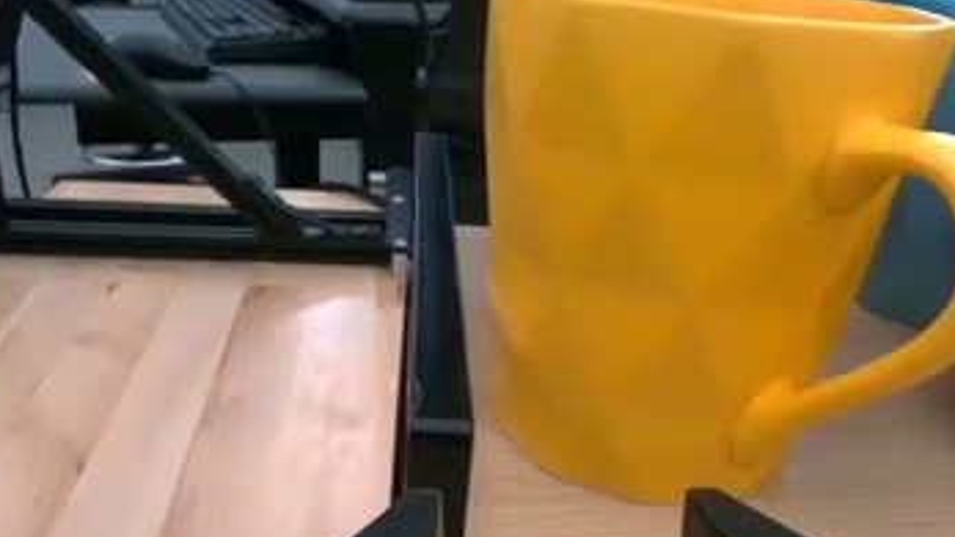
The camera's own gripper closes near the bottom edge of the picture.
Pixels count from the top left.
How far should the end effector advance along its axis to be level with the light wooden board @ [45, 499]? 26.6 centimetres
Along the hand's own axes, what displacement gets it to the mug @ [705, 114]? 2.5 centimetres to the right, 4.3 centimetres up, 5.4 centimetres forward
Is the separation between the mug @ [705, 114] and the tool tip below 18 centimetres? yes
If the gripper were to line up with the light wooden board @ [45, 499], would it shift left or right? left
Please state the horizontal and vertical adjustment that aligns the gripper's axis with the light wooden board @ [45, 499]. 21.5 centimetres to the left, 14.6 centimetres down
